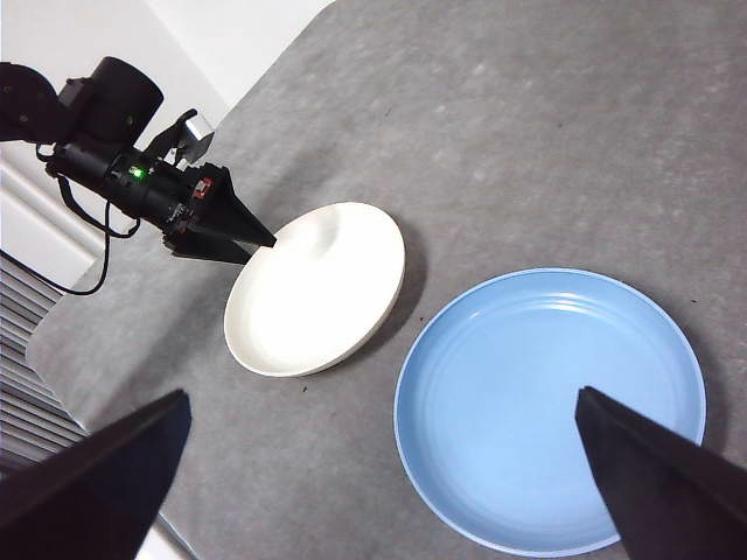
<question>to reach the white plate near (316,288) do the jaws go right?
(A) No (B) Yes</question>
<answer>(A)</answer>
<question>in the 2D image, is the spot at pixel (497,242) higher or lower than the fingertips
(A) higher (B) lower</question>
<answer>(A)</answer>
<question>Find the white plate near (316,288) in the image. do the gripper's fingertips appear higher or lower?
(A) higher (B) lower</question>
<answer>(B)</answer>
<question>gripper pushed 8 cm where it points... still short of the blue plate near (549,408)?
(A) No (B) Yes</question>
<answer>(B)</answer>
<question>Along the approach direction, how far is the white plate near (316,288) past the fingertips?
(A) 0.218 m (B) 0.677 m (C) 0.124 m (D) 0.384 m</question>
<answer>(D)</answer>
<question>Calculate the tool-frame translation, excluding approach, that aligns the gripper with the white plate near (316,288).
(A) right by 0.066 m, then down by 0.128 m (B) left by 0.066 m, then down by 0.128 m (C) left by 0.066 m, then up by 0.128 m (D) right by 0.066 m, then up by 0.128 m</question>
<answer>(B)</answer>
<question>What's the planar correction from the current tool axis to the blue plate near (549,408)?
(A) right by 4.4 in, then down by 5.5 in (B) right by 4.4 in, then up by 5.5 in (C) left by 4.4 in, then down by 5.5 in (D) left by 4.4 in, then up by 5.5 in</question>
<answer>(A)</answer>
